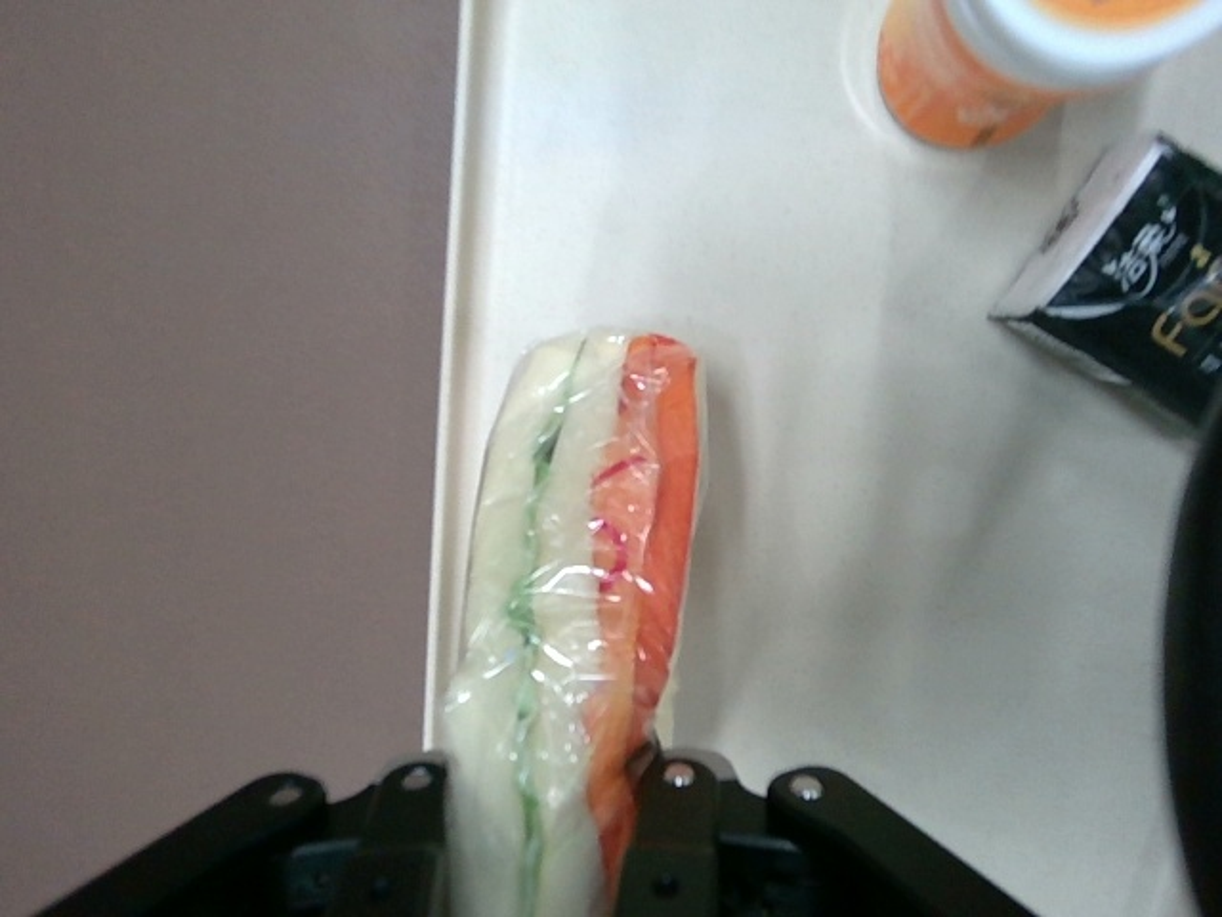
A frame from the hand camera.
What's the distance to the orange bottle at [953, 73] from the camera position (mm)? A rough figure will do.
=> 159 millimetres
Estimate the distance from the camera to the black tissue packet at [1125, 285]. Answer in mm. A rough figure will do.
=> 177 millimetres
